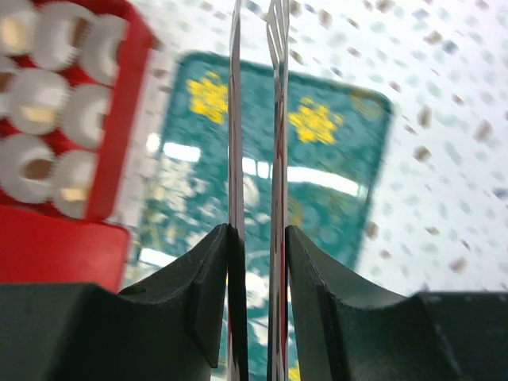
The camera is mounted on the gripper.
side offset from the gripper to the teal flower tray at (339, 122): Right 4 in
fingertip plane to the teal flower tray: 9 in
